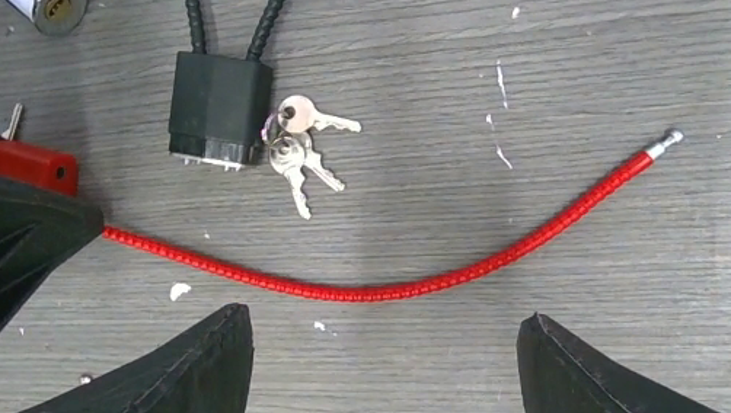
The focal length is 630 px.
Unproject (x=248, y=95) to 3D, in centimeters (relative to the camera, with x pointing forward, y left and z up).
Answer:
(23.3, 4.2, 4.0)

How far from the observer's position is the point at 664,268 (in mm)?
215

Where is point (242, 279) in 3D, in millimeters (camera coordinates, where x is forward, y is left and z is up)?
(253, 49, -30)

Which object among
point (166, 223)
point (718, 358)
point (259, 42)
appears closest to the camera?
point (718, 358)

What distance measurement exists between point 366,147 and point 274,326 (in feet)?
0.266

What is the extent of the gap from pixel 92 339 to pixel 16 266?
6.5 centimetres

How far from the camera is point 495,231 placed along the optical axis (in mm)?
229

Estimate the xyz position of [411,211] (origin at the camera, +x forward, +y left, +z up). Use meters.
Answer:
(0.237, -0.017, -0.002)

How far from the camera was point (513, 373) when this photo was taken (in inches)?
9.06

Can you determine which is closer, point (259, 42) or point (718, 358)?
point (718, 358)

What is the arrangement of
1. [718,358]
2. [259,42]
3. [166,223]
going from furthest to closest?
1. [166,223]
2. [259,42]
3. [718,358]

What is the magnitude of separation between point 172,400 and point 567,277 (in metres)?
0.163

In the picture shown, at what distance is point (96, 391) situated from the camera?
96 mm

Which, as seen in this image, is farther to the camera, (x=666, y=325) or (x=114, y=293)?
(x=114, y=293)

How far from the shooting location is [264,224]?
0.253 metres

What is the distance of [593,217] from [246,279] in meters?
0.135

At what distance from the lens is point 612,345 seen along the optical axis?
221mm

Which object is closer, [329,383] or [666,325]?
[666,325]

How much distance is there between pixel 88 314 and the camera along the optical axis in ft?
0.907

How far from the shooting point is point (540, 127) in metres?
0.224

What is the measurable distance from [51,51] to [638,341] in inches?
10.26

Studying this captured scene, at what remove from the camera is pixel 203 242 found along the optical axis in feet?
0.854

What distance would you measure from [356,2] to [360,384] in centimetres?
14.6
